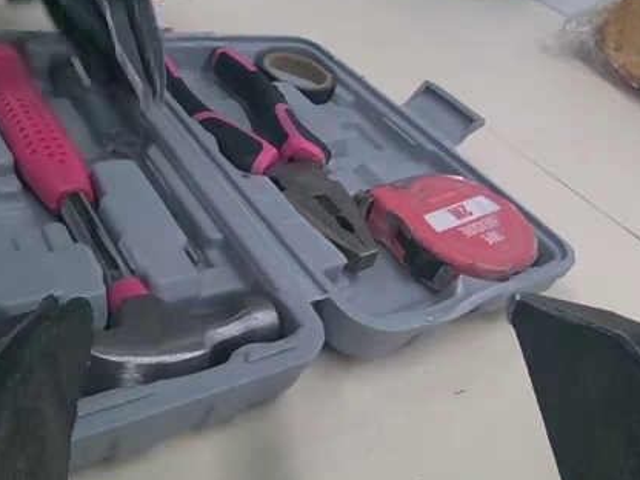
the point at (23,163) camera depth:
20.0 cm
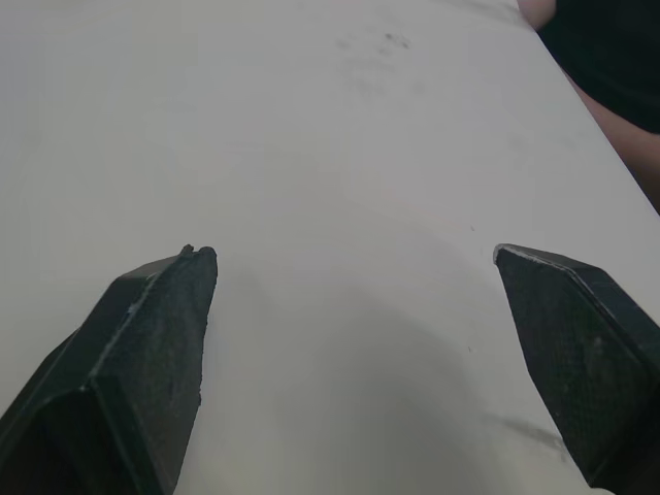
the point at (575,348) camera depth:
6.7 cm
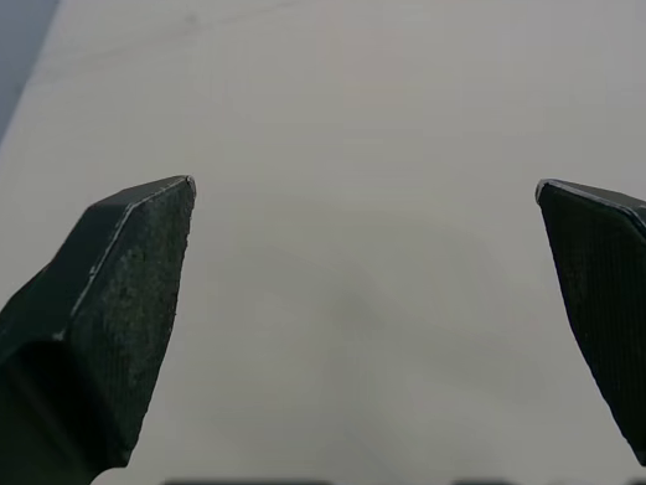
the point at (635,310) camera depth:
6.6 cm
